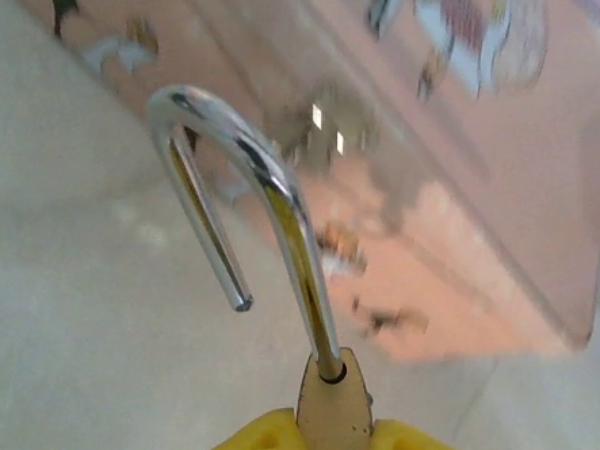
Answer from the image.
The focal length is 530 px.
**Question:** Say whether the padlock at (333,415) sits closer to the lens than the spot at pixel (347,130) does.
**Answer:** Yes.

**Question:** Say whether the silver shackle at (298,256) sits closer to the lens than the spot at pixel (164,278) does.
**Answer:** Yes.

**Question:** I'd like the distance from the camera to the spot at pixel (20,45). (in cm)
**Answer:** 17.3 cm.

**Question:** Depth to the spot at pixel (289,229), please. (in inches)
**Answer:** 2.9 in.

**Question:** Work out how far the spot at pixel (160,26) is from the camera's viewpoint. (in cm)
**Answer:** 15.5 cm.

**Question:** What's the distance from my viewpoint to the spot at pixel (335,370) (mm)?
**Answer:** 95 mm.

